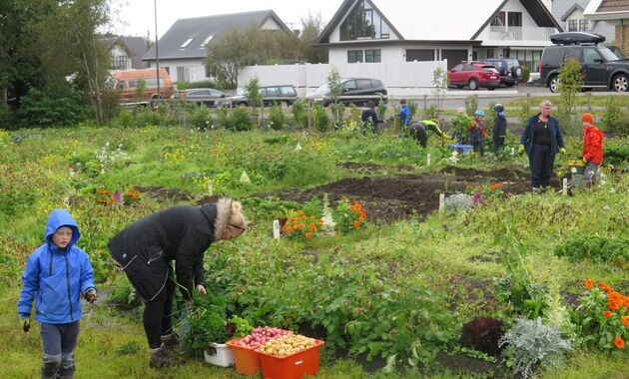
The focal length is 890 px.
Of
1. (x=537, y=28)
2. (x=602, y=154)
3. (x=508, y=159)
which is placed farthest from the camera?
(x=537, y=28)

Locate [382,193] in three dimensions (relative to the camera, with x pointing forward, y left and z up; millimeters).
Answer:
(15211, -1171, -77)

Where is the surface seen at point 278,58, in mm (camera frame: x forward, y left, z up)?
(66562, 2731, 9840)

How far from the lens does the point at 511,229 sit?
849 centimetres

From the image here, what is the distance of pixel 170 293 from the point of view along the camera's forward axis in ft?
25.4

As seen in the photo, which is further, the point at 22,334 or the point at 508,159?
the point at 508,159

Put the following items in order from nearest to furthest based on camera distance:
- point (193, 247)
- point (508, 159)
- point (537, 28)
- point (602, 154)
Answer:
point (193, 247) < point (602, 154) < point (508, 159) < point (537, 28)

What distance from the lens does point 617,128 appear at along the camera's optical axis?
24375 mm

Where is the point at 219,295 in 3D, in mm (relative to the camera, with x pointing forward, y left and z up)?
(7867, 845, -942)

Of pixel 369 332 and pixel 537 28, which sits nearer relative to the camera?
pixel 369 332

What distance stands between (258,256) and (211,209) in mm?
1923

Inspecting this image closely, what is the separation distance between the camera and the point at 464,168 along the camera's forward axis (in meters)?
18.2

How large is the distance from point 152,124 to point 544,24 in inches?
1470

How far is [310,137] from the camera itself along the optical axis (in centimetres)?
2436

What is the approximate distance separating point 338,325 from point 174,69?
67750mm

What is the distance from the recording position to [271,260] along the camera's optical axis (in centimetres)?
911

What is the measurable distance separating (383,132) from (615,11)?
11255 mm

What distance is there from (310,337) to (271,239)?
309 centimetres

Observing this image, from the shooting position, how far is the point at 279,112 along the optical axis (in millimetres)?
30281

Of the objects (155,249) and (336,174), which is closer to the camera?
(155,249)

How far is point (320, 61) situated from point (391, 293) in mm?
62166

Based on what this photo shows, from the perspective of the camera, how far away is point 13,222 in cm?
1331

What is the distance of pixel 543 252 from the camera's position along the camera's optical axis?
10.2 m
